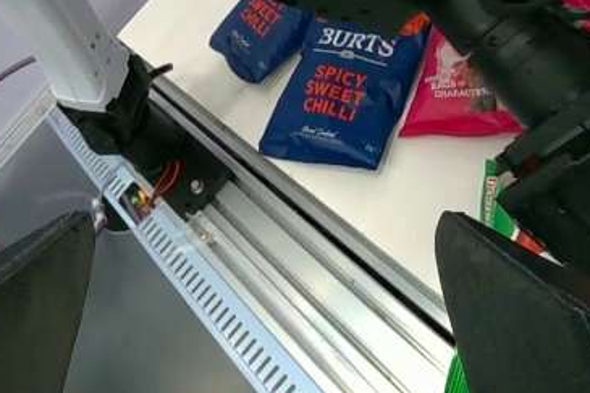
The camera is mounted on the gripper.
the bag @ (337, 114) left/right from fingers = right by 6.4 cm
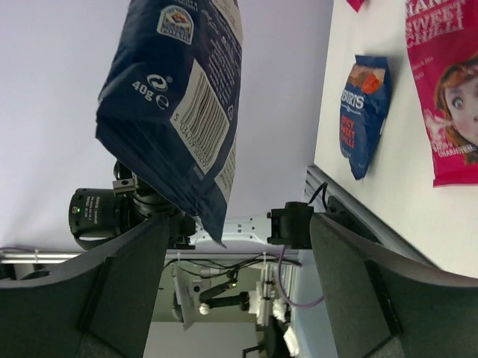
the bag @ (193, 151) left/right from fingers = left by 2.4 cm
